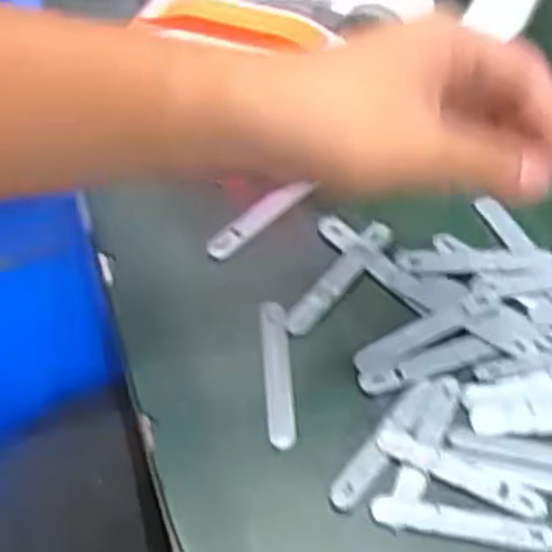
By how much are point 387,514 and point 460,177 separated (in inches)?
7.16

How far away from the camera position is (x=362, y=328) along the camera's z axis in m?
0.519

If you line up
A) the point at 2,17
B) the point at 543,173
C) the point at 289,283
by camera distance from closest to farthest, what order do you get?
the point at 2,17 < the point at 543,173 < the point at 289,283

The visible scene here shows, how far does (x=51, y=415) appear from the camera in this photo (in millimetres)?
568

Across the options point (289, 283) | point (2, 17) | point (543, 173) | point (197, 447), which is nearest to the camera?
point (2, 17)

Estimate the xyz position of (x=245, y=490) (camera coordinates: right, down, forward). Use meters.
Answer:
(-0.017, 0.117, 0.463)

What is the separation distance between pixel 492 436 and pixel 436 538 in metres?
0.067

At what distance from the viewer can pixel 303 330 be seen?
52.0 cm

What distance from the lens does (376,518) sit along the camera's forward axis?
0.451 meters

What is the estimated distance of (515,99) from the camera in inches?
15.12

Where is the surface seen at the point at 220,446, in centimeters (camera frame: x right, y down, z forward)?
(-3.1, 9.5, 48.0)

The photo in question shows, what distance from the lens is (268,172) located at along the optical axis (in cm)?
38.5

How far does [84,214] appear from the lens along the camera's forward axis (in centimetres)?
48.1

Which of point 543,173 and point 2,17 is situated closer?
point 2,17

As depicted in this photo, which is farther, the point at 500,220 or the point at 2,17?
the point at 500,220

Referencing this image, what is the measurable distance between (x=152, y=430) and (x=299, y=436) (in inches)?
3.26

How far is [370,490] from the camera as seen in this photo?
0.458 meters

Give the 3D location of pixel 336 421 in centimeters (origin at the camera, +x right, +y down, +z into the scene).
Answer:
(3.4, 8.2, 48.4)

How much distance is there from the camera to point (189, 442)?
48.2 centimetres

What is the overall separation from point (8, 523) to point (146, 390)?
122mm

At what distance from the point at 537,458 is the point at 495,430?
0.087 feet

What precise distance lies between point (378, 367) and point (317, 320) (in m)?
0.047

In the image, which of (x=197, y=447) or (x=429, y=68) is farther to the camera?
(x=197, y=447)
